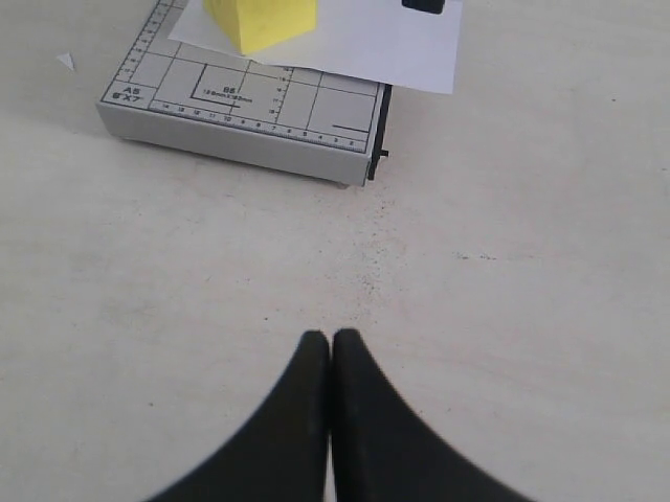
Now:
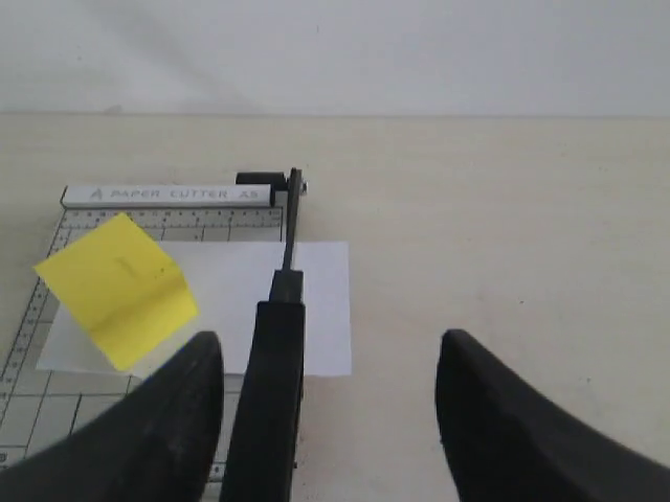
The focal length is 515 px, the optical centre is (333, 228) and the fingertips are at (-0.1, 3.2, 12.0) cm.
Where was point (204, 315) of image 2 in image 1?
[320, 31]
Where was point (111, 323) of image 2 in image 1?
out of view
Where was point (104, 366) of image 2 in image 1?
[227, 48]
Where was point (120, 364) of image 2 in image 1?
[245, 48]
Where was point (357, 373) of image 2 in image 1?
[448, 106]
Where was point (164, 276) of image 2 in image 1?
out of view
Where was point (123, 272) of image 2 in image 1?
out of view
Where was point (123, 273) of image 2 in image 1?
out of view
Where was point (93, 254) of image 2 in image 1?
out of view
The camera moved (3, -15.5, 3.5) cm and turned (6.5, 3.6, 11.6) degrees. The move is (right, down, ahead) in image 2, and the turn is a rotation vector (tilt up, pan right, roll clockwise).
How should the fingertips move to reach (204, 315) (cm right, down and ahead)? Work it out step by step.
Match in image 1: (320, 31)
Lens distortion: small
With the camera's turn undone = (320, 31) rotated by (-6.5, -3.6, -11.6) degrees = (256, 104)
Shift in y = 104 - 315 = -211 px
Pixels from centre = 104 - 228 = -124 px
Depth = (focal length · move down - pixels from centre · move ahead) / shift = (515 · (-15.5) - (-124) · 3.5) / (-211) = (-7982.5 - (-434)) / (-211) = -7548.5 / (-211) = 35.8 cm
Right of the camera = (x - centre x) · depth / focal length = (204 - 333) · 35.8 / 515 = -9.0 cm
Down from the camera = (y - centre y) · depth / focal length = (315 - 228) · 35.8 / 515 = 6.0 cm
From the fingertips = (right, down, depth) - fingertips = (-9.0, 6.0, 35.8) - (-0.1, 3.2, 12.0) = (-8.9, 2.8, 23.8) cm
Between the fingers? no
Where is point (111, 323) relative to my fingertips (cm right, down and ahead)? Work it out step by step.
Match in image 1: out of view, so can't triangulate
Depth by eye ≈ 29.5 cm
Right of the camera = (x - centre x) · depth / focal length = (111 - 333) · 29.5 / 515 = -12.7 cm
Down from the camera = (y - centre y) · depth / focal length = (323 - 228) · 29.5 / 515 = 5.4 cm
From the fingertips = (right, down, depth) - fingertips = (-12.7, 5.4, 29.5) - (-0.1, 3.2, 12.0) = (-12.6, 2.2, 17.5) cm
Between the fingers? no
